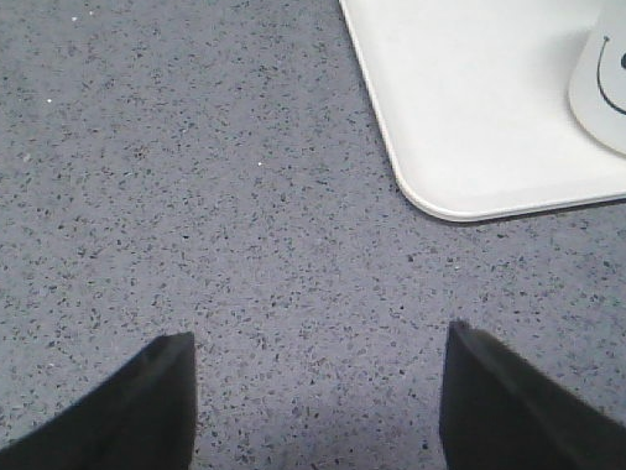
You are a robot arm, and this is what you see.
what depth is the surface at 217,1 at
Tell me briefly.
It's 41.6 cm away.
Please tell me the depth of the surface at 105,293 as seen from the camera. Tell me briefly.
29.6 cm from the camera.
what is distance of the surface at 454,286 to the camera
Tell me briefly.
That's 29.9 cm.
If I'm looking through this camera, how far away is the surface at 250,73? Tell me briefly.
Close to 37.9 cm.
